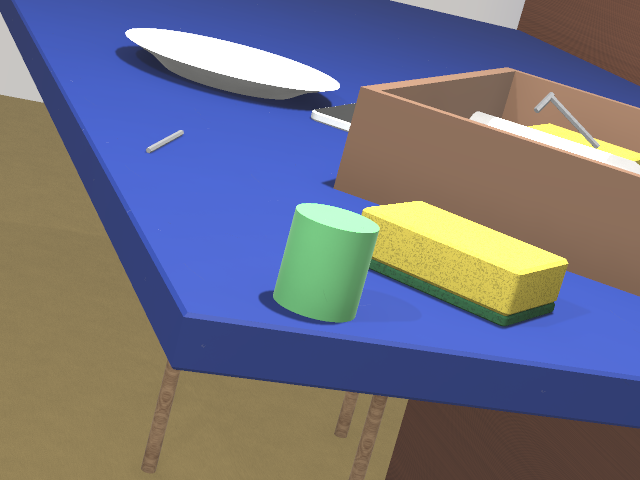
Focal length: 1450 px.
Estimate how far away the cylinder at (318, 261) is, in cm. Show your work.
Physical span ≈ 4.3 cm
Edge pixels: (284, 252), (366, 274)
Span in pixels = √((366 − 284)² + (274 − 252)²) = 85 px
Depth = focal length × physical span ÷ span in pixels = 1450 × 4.3 ÷ 85 = 73.4 cm
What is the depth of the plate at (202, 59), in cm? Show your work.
Physical span ≈ 17.8 cm
Edge pixels: (136, 43), (326, 90)
Span in pixels = √((326 − 136)² + (90 − 43)²) = 196 px
Depth = focal length × physical span ÷ span in pixels = 1450 × 17.8 ÷ 196 = 131.7 cm
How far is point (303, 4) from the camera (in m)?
2.135
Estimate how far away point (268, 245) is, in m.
0.838
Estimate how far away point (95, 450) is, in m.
2.705
